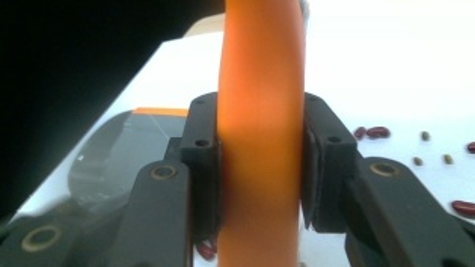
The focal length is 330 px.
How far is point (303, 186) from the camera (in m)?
0.08
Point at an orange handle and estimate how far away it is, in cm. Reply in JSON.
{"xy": [260, 70], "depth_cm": 8.1}
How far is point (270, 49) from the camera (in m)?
0.08
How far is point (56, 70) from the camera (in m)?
1.11
